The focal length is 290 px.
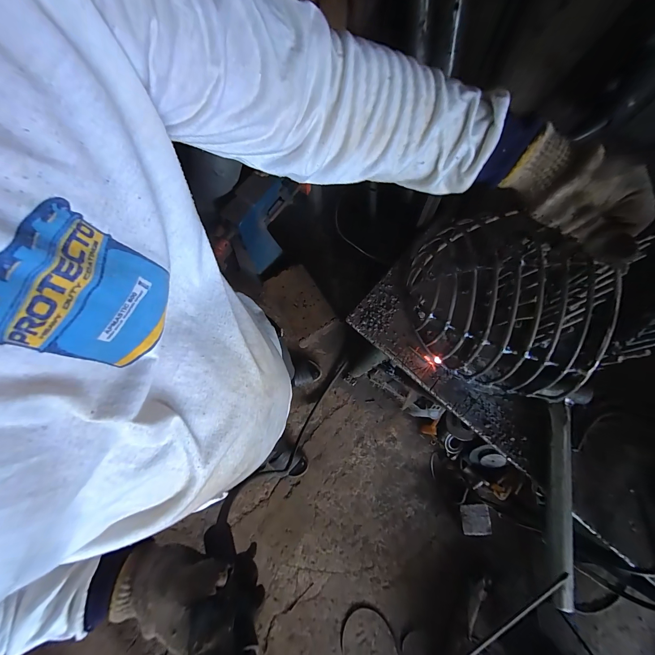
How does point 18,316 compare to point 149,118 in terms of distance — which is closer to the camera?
point 18,316

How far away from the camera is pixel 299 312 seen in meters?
1.18

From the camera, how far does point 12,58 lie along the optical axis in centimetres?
11.0

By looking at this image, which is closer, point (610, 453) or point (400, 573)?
point (610, 453)

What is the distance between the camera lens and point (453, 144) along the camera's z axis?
26.5cm

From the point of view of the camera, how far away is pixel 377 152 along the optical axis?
0.889 ft

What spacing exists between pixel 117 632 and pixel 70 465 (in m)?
1.53

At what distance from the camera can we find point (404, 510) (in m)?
1.13

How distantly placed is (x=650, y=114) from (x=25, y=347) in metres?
0.74

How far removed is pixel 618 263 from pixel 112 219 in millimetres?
380

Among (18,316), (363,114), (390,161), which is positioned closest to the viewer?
(18,316)

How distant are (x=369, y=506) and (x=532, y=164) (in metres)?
1.21

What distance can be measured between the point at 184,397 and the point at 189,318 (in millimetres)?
65

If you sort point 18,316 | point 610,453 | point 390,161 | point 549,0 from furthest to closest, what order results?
point 549,0 > point 610,453 > point 390,161 > point 18,316

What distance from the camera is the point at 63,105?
0.412ft

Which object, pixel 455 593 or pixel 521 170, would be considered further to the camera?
pixel 455 593

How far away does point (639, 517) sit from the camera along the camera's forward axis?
34.9cm

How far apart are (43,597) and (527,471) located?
1.676ft

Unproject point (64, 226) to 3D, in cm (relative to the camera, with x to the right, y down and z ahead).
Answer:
(-12.5, -4.8, 13.9)

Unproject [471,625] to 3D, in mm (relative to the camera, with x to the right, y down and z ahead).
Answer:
(491, 1017, 997)

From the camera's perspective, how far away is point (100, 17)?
0.405ft

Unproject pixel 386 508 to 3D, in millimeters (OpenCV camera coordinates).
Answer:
(230, 704, 1139)

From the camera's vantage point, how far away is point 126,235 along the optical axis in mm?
168
